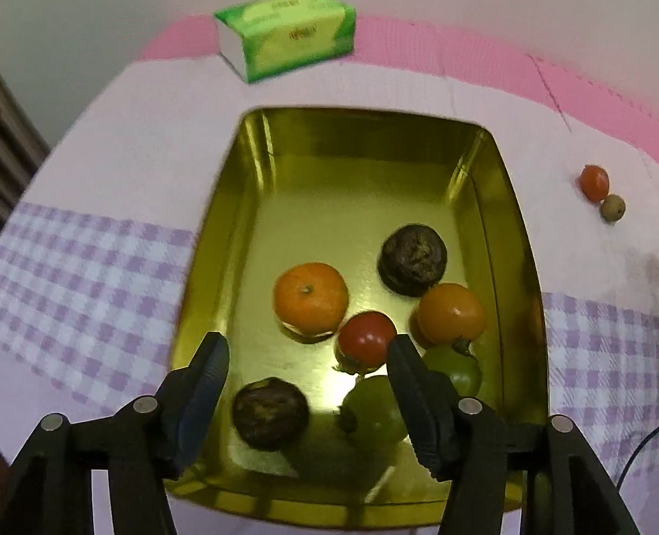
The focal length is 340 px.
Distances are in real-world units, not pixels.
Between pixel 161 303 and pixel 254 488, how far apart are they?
0.408 feet

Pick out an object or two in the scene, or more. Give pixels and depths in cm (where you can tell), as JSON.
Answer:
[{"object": "orange fruit", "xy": [449, 313], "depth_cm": 16.4}, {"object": "small red fruit", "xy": [595, 183]}, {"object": "gold tin", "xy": [357, 139], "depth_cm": 22.7}, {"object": "red tomato", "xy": [366, 338], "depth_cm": 16.1}, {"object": "dark wrinkled fruit", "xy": [413, 260], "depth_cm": 18.5}, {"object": "green tissue pack", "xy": [289, 34], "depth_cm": 26.8}]

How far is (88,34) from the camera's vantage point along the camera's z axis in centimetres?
40.6

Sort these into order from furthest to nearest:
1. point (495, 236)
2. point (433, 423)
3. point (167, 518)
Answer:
point (495, 236)
point (433, 423)
point (167, 518)

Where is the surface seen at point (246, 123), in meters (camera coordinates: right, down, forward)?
(-0.055, -0.095, 0.204)

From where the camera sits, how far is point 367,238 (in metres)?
0.214

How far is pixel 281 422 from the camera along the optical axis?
0.142 m

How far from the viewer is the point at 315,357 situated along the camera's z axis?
0.591 ft

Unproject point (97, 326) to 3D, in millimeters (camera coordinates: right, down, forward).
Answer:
(-153, 41, 182)

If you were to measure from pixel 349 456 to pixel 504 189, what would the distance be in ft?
0.584

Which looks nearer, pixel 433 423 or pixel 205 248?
pixel 433 423

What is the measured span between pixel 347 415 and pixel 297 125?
185 mm

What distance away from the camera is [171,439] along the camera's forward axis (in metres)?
0.066

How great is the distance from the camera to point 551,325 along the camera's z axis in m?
0.189

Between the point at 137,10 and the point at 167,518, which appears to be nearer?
the point at 167,518

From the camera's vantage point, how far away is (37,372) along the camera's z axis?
162 millimetres

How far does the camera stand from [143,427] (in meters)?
0.064

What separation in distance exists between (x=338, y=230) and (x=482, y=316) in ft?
0.343
